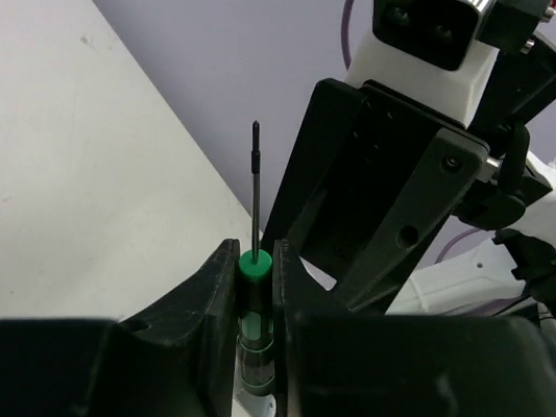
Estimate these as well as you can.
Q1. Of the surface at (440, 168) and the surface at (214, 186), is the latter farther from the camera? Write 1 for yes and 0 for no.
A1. 1

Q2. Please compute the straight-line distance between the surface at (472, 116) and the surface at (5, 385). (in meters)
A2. Approximately 0.184 m.

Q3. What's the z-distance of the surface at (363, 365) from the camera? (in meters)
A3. Approximately 0.032 m.

